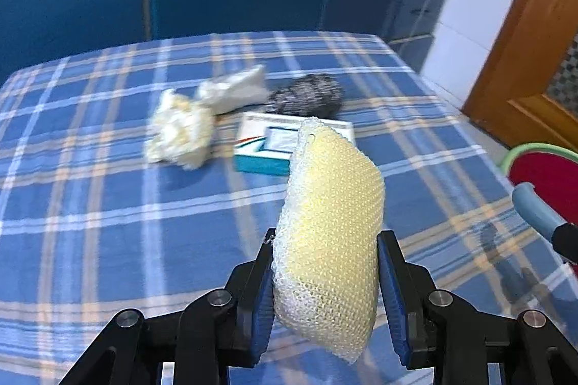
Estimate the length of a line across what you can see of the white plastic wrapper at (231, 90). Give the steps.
Physical size ≈ 3.1 cm
Edges: (227, 75), (236, 109)
Apparent size = sqrt((236 - 227)^2 + (109 - 75)^2) = 35 px
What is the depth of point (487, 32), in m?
1.205
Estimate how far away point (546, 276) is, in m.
0.205
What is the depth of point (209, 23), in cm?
58.1
